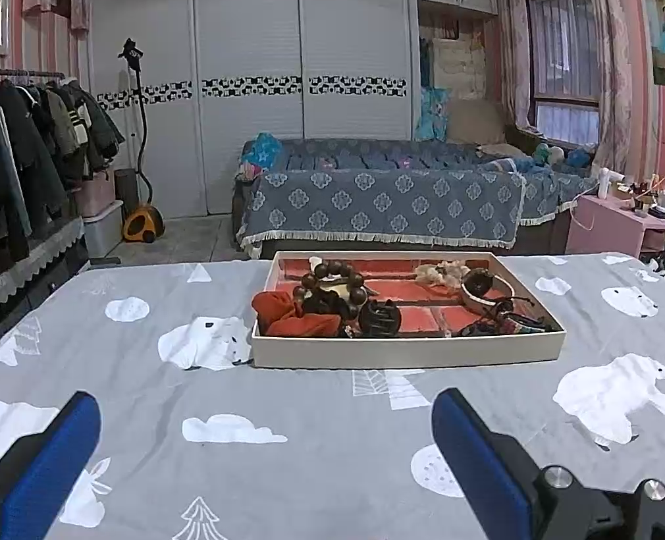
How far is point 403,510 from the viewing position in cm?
23.4

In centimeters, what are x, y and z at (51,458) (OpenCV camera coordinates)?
(-6.1, 4.3, 6.7)

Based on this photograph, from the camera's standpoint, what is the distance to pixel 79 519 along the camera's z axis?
0.192 meters

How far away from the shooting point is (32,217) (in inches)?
60.17

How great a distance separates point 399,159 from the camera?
3.103m

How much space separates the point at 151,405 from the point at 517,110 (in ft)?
12.507

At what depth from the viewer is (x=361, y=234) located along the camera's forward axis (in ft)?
5.727

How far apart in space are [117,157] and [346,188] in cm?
254.5

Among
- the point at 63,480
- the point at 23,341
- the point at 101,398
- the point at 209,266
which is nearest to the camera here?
the point at 63,480

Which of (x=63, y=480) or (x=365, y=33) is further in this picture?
(x=365, y=33)

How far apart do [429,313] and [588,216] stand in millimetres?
1810

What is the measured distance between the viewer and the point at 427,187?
5.672 feet

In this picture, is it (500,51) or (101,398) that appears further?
(500,51)

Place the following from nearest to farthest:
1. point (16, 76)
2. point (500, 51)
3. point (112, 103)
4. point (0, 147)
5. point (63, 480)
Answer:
1. point (63, 480)
2. point (0, 147)
3. point (16, 76)
4. point (112, 103)
5. point (500, 51)

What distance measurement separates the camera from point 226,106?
327.5 centimetres

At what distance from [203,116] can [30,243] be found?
6.712 feet

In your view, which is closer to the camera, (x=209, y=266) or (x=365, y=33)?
(x=209, y=266)

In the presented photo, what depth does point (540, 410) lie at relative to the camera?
320 mm

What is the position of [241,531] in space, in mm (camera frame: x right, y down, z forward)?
(-50, 165, 213)

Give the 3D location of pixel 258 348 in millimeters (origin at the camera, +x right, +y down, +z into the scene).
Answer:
(-69, 74, 373)

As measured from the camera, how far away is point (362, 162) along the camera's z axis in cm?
299.3

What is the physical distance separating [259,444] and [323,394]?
80 millimetres

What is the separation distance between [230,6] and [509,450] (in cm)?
378.6
